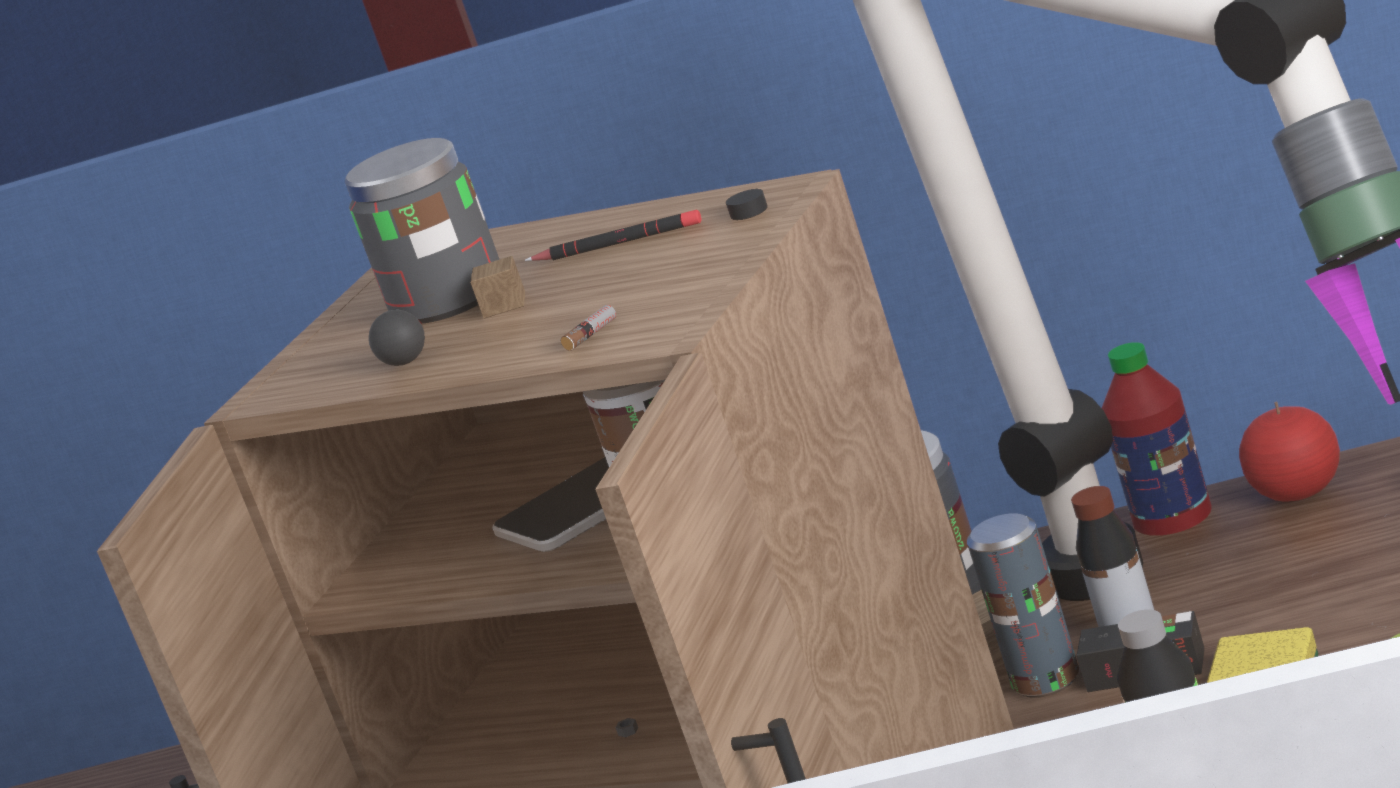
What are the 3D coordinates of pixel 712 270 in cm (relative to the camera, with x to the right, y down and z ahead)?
(0.8, -7.9, 186.5)

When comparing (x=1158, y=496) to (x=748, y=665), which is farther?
(x=1158, y=496)

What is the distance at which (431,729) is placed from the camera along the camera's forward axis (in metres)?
2.071

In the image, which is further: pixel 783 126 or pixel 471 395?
pixel 783 126

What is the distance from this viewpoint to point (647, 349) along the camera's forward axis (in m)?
1.769

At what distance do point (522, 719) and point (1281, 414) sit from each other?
68.9 cm

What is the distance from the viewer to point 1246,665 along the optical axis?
82.18 inches

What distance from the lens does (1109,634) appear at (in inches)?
85.54

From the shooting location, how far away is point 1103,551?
216.6 cm

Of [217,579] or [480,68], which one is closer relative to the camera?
[217,579]

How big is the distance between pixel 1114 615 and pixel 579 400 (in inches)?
17.12

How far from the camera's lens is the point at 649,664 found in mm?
2065

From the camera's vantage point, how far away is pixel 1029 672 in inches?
85.69

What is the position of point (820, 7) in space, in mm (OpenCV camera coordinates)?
(109, -349, 2621)

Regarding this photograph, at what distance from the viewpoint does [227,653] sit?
1.851 metres

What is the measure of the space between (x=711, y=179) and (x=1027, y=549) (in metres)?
0.674

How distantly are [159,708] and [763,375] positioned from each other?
1.315m
